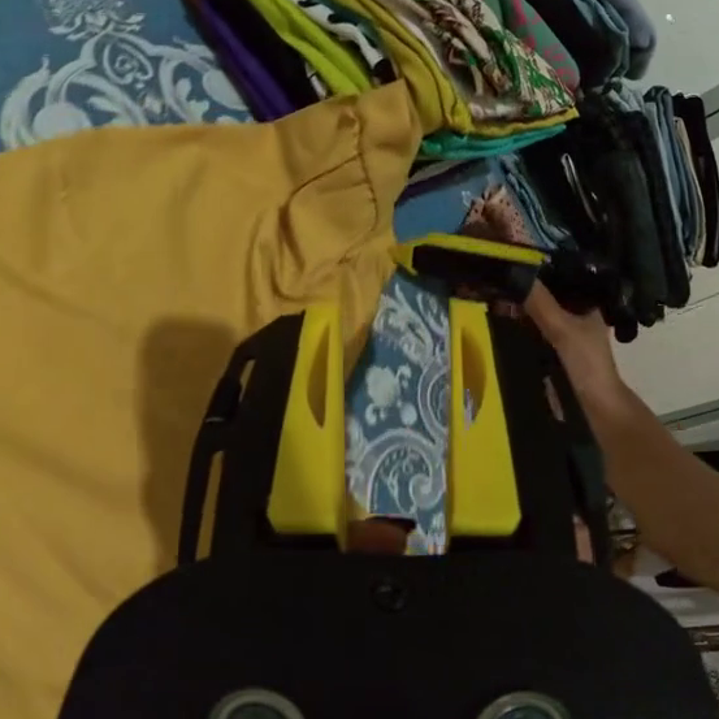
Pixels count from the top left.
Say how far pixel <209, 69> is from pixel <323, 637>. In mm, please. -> ~455 millimeters
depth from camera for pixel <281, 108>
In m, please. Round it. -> ~0.29 meters
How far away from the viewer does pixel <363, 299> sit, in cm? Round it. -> ~32 centimeters
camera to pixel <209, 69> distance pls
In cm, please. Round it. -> ~30 centimeters
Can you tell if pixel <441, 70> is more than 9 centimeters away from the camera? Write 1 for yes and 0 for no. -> 1
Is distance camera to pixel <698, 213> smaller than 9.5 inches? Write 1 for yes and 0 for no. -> 0
